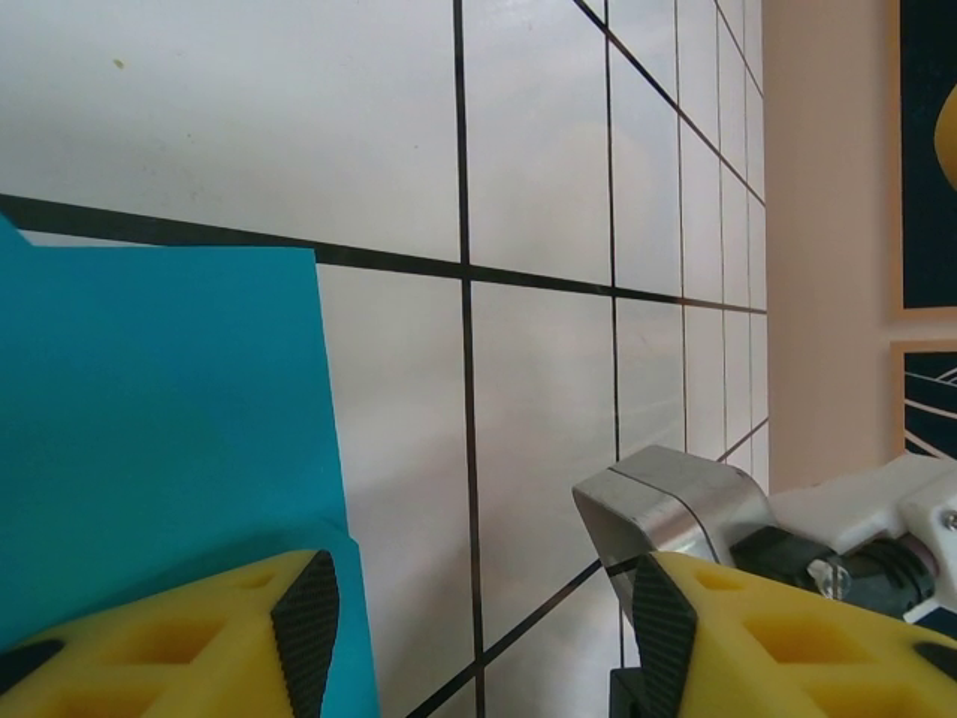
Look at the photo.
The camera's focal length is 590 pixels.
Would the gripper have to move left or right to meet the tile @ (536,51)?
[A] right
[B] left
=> [A] right
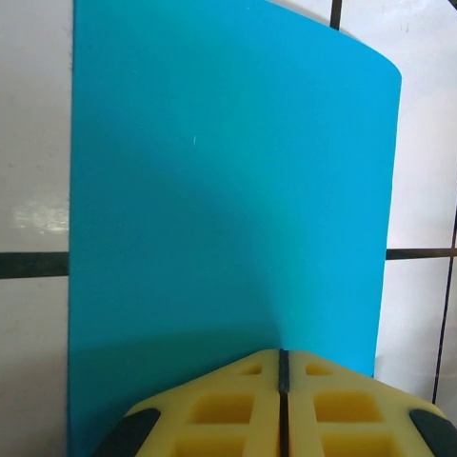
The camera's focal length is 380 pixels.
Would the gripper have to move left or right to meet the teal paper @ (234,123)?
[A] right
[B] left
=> [B] left
